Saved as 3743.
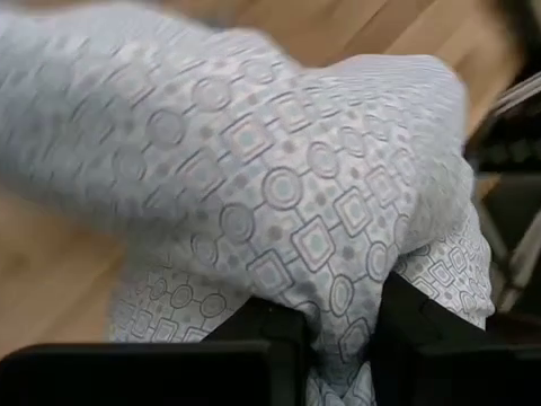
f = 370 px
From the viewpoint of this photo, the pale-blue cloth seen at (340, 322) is 73 mm away.
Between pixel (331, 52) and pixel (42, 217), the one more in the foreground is pixel (42, 217).
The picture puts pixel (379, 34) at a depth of 447 mm.
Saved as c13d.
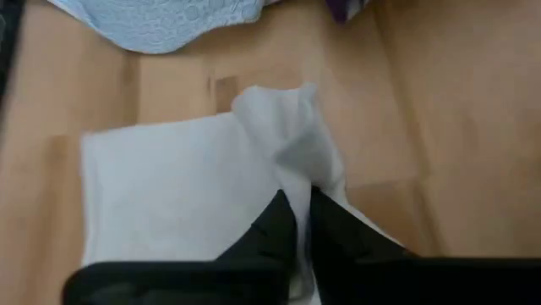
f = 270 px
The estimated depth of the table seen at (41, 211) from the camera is 113 mm.
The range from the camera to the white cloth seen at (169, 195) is 109 mm.
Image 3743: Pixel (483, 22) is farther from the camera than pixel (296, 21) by 145 mm.
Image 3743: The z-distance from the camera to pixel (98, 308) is 323 mm.
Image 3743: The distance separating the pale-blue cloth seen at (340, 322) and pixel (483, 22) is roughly 636 mm.
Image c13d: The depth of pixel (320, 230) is 79 mm.
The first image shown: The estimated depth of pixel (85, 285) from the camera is 318 mm.
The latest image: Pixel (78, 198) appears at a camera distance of 114 mm.
